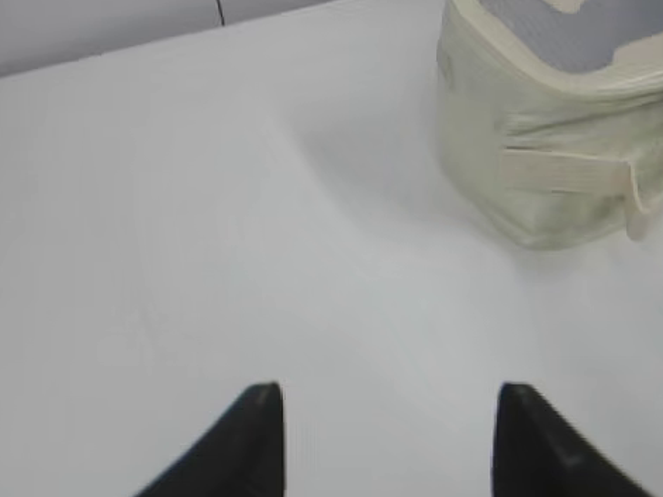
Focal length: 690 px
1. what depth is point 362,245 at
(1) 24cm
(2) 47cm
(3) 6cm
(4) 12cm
(2) 47cm
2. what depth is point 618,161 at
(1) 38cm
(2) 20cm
(1) 38cm
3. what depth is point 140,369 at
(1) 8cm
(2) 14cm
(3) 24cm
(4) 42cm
(4) 42cm
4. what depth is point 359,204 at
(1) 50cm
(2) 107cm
(1) 50cm
